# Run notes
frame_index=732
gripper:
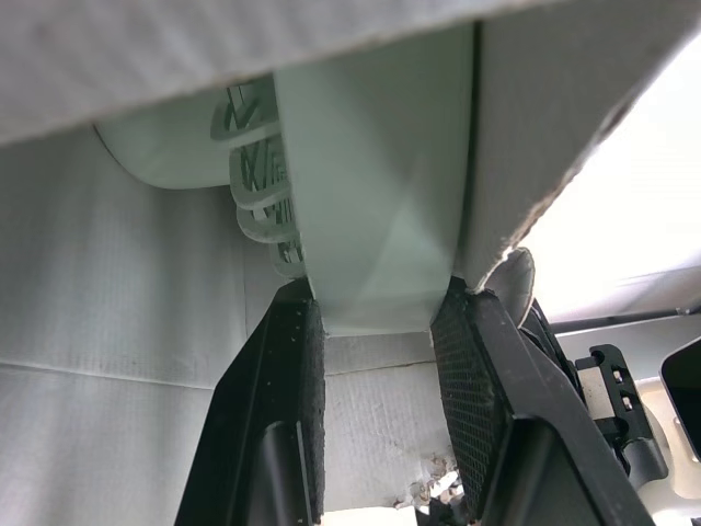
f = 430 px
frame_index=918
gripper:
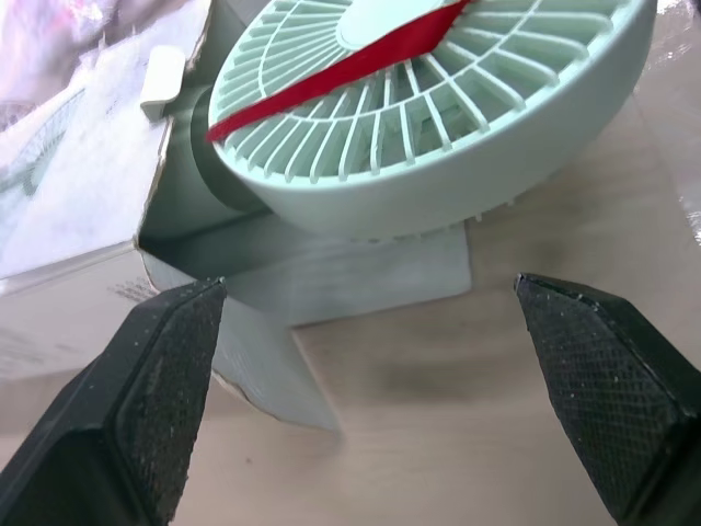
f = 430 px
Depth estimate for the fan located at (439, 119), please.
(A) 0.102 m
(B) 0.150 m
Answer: (A) 0.102 m
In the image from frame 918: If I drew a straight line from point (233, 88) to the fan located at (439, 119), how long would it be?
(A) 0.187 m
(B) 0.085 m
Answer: (B) 0.085 m
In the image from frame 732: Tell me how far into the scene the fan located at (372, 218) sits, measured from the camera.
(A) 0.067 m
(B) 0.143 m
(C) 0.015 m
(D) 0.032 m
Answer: (A) 0.067 m
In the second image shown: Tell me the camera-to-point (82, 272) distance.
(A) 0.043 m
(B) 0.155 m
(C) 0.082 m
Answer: (B) 0.155 m
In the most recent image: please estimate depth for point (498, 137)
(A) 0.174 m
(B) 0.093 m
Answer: (B) 0.093 m
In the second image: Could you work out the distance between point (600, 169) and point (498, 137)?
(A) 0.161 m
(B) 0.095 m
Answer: (B) 0.095 m
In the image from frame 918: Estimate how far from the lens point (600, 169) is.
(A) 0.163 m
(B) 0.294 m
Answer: (A) 0.163 m
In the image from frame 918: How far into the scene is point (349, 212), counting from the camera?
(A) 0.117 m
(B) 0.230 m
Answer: (A) 0.117 m
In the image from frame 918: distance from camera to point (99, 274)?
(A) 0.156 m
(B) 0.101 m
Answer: (A) 0.156 m
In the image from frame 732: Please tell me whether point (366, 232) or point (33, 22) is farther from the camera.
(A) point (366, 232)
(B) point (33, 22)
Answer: (A) point (366, 232)
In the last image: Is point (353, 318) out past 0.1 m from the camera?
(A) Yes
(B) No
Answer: (A) Yes
